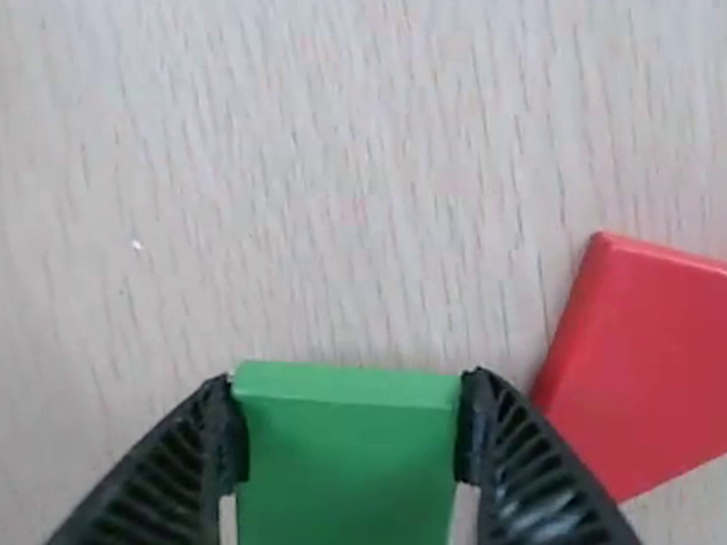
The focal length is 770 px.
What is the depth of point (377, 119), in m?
0.132
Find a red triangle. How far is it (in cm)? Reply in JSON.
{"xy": [700, 360], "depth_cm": 14.4}
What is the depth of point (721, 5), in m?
0.129
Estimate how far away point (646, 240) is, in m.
0.141
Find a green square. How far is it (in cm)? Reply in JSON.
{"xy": [345, 469], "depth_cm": 12.9}
